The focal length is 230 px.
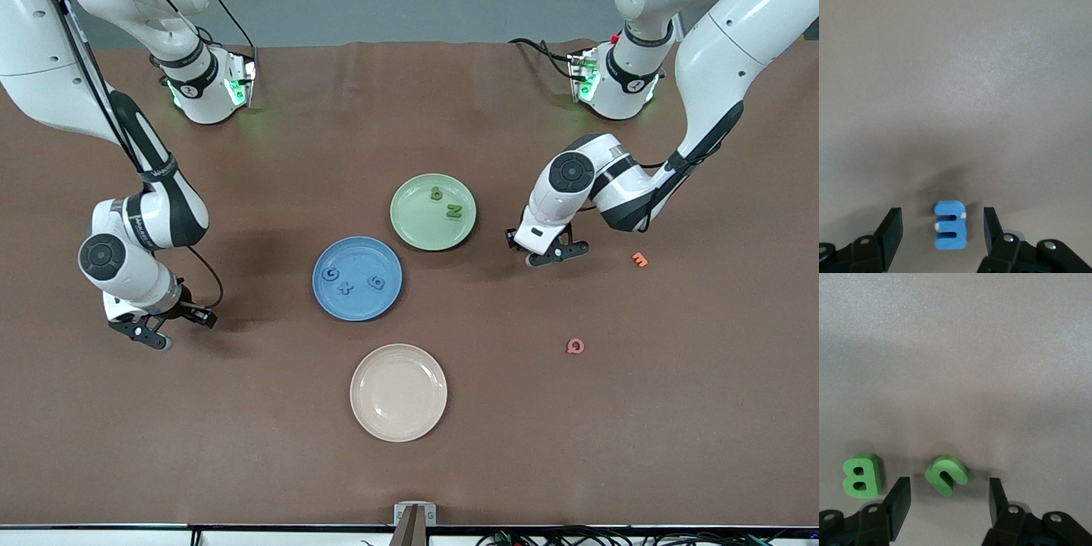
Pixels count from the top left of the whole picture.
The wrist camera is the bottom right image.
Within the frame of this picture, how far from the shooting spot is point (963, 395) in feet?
0.486

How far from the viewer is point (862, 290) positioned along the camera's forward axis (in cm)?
13.9

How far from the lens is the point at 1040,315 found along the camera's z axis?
0.133m

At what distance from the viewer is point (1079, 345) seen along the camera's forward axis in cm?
13.5

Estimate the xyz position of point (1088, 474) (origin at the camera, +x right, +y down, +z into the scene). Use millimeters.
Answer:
(92, 45, 152)

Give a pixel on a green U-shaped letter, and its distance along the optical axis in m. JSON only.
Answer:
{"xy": [946, 474], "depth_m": 0.162}

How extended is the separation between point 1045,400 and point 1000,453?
0.152ft

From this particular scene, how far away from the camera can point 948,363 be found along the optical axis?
14.4 centimetres

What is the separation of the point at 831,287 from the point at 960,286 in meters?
0.079

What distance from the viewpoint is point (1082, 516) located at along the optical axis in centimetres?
16.0

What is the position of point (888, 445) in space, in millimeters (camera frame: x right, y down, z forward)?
(-47, 25, 161)

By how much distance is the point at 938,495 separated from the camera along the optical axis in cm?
16.6

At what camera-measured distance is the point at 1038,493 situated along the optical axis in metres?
0.159

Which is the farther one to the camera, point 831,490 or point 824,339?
point 831,490

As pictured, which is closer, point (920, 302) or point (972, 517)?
point (920, 302)

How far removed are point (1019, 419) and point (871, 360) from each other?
0.340ft

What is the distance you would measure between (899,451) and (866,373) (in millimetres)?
58
